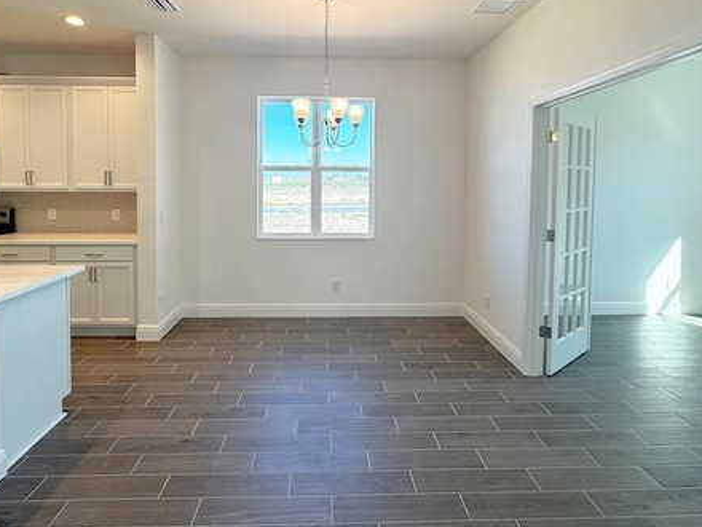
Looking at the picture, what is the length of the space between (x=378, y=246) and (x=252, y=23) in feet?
8.70

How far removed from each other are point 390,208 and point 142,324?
110 inches

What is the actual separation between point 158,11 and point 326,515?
3947mm

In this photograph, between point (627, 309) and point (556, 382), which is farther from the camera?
point (627, 309)

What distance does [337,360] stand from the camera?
4930mm

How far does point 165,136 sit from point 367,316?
9.12ft

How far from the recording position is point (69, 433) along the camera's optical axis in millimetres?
3374

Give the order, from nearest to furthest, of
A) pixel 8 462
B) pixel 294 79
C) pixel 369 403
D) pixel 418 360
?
pixel 8 462 < pixel 369 403 < pixel 418 360 < pixel 294 79

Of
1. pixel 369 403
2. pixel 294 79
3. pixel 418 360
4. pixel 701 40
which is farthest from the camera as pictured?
pixel 294 79

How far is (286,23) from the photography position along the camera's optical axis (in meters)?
5.07

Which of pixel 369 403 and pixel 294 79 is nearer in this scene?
pixel 369 403

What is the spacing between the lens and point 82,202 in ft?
20.3

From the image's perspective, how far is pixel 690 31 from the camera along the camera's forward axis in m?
2.58

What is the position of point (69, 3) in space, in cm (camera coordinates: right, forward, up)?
(-210, 449, 193)

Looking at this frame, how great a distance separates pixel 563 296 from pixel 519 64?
1.86 m

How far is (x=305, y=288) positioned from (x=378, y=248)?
0.91 metres

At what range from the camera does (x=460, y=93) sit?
257 inches

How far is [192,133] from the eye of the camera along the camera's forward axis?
250 inches

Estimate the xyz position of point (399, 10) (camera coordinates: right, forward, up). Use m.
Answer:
(0.37, 4.67, 1.93)

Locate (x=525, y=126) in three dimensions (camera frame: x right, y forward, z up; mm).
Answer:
(1322, 4667, 1035)

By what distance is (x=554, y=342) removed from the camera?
15.0ft

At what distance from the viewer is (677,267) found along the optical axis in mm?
7064
